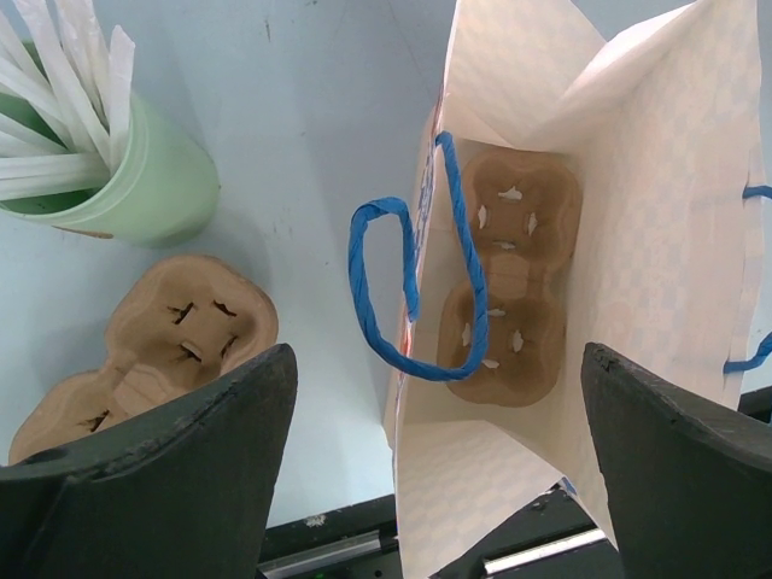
If the gripper ignored the item closer to the image's bottom edge, which of the green cup at 152,208 or the brown cup carrier at 194,320 would it pick? Answer: the green cup
If you ran np.fliplr on the photo, which side would the brown cup carrier at 194,320 appear on, right or left? Answer: right
If the gripper's shell got scuffed by the green cup at 152,208, which side, right or left in the camera's view, would the scuff most likely be on? Answer: left
